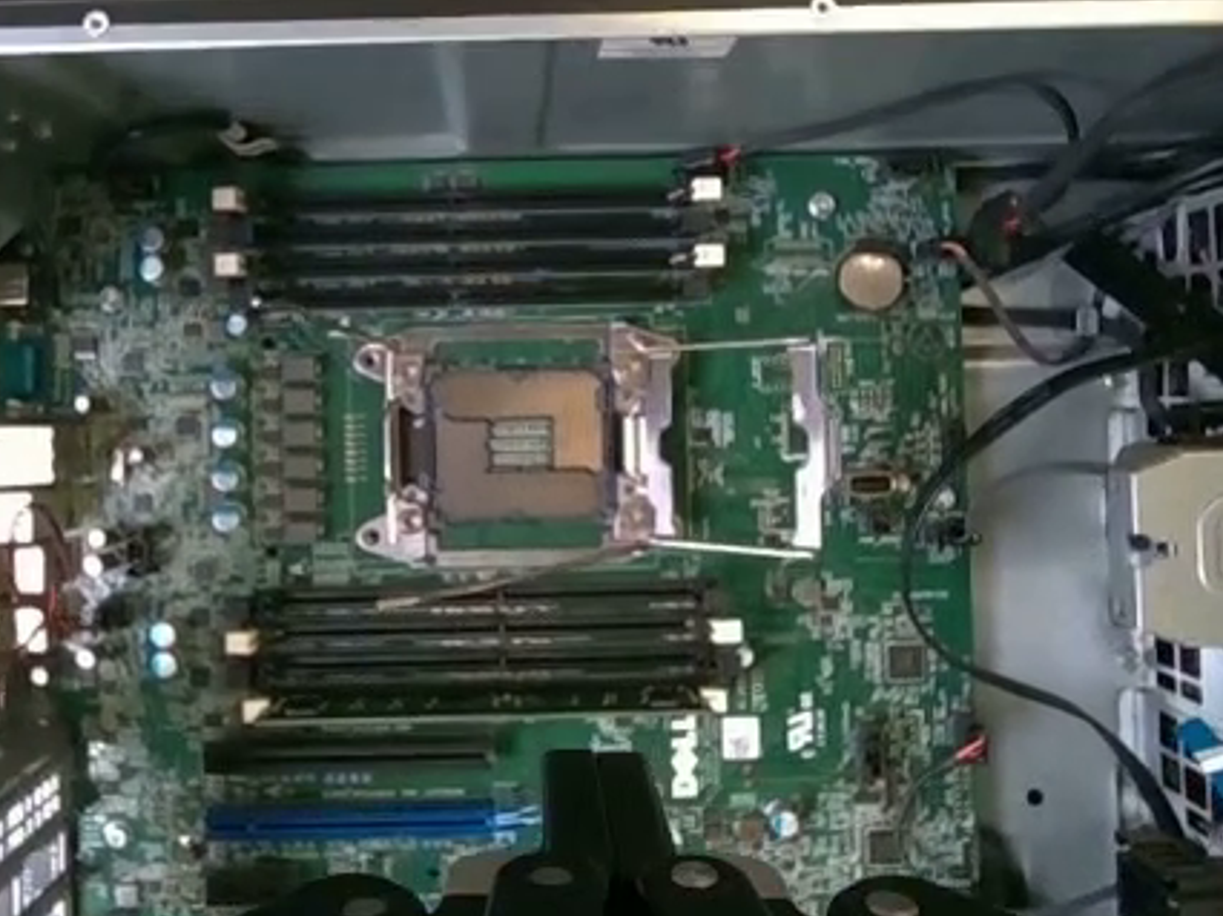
I'm about to grab the square silver processor at (x=521, y=443). How wide is it, in centimeters? Digits only. -> 8.7
